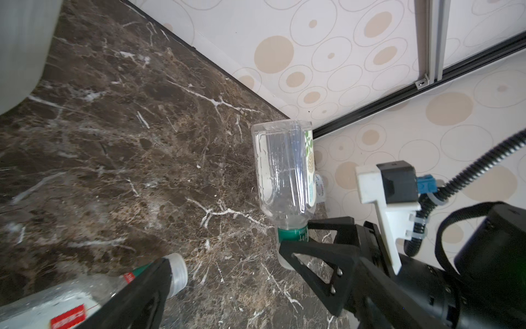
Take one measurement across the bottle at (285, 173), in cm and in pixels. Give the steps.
Actual size ≈ 12.2 cm
Edges: (280, 120), (293, 240)
Size in the image = √((293 − 280)² + (240 − 120)²) = 121 px
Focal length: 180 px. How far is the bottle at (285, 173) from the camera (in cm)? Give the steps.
Depth = focal length × actual size / size in the image = 180 × 12.2 / 121 = 18.1 cm
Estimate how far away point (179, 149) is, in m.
0.303
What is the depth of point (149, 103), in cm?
28.6
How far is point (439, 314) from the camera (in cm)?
15.9
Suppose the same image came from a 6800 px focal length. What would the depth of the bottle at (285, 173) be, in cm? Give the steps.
Depth = focal length × actual size / size in the image = 6800 × 12.2 / 121 = 685.6 cm
